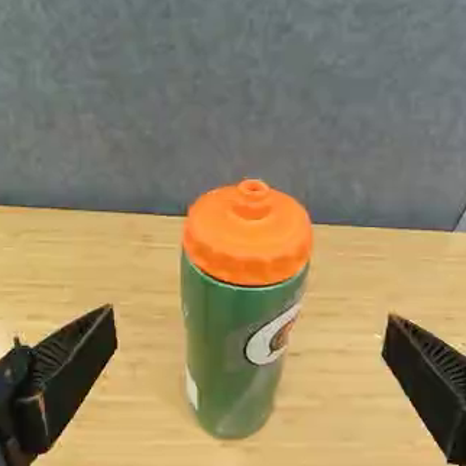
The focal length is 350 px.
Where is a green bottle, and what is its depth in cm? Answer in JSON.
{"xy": [246, 245], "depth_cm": 16.3}
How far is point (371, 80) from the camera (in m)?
0.422
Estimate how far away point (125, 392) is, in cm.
30.5
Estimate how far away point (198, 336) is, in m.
0.203
